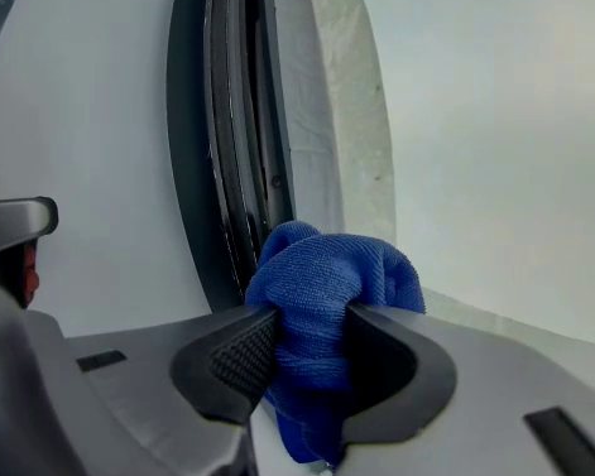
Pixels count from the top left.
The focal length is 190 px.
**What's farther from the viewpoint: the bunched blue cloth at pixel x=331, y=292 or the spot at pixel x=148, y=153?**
spot at pixel x=148, y=153

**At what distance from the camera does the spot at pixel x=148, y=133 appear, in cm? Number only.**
14.6

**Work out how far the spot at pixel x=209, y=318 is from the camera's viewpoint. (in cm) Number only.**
8.0

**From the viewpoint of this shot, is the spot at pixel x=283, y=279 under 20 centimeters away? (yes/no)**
Yes.

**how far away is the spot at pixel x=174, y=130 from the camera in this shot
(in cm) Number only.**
14.2

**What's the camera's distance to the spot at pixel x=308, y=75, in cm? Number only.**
12.6

